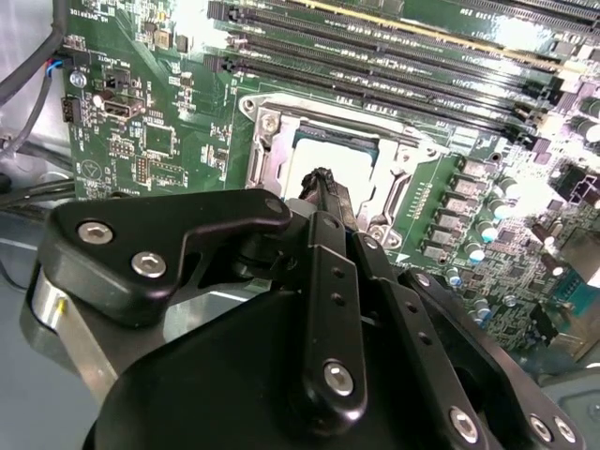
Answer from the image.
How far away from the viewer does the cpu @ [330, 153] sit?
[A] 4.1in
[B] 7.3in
[B]
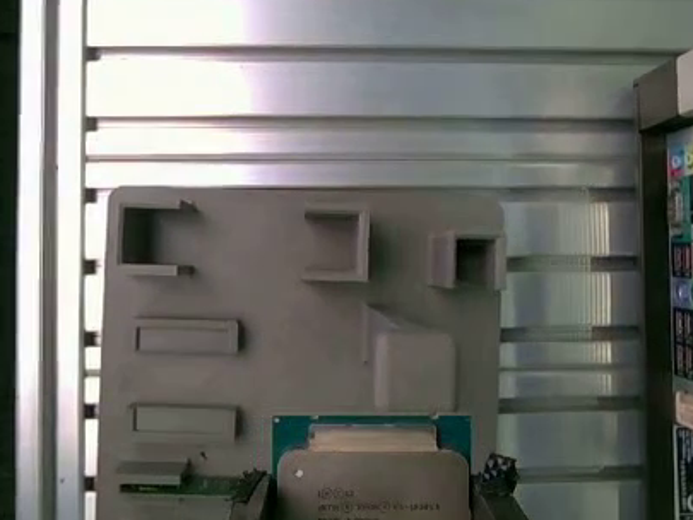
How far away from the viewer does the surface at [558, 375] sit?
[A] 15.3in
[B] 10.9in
[A]
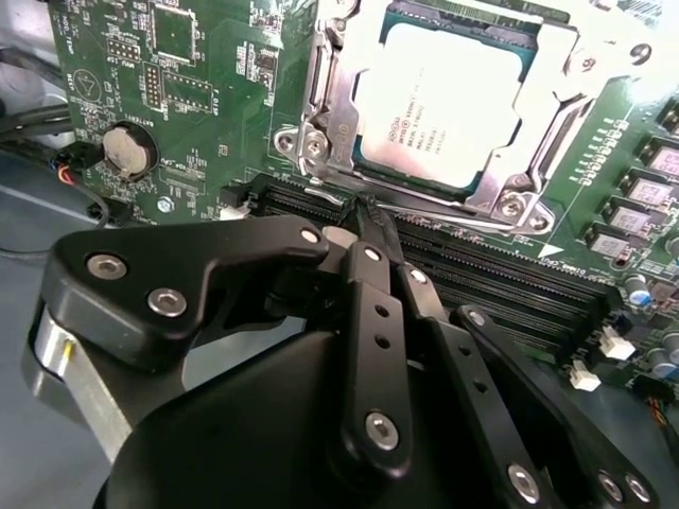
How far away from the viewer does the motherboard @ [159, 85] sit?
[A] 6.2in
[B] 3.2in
[A]
